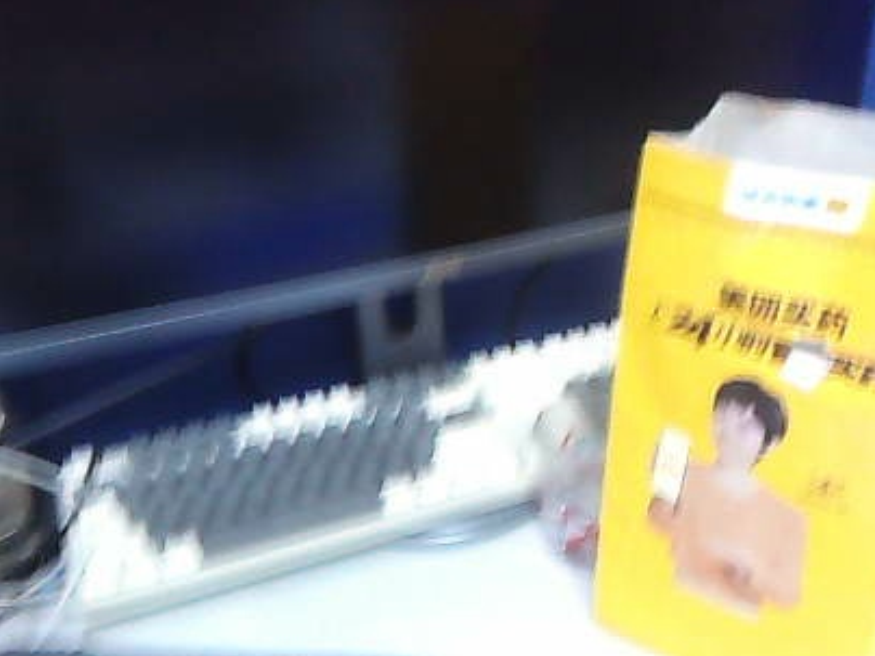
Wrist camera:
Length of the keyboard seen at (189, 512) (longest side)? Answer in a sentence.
Measured along its longest side, the keyboard seen at (189, 512) is about 31.8 cm.
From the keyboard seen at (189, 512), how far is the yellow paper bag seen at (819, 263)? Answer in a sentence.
The estimated distance from the yellow paper bag seen at (819, 263) to the keyboard seen at (189, 512) is 41.7 cm.
